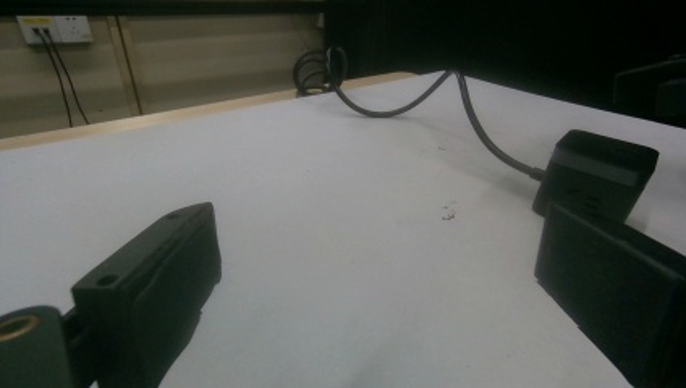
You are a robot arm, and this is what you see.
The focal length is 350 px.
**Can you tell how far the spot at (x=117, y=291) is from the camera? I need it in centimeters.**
Its depth is about 5.7 cm.

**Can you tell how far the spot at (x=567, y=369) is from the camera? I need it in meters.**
Roughly 0.168 m from the viewpoint.

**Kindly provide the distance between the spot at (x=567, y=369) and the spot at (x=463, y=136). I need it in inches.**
My estimate is 11.3 in.

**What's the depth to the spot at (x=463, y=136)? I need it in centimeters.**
Looks like 40.8 cm.

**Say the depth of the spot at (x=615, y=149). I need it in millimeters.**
It's about 253 mm away.

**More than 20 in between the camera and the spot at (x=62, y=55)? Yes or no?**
Yes

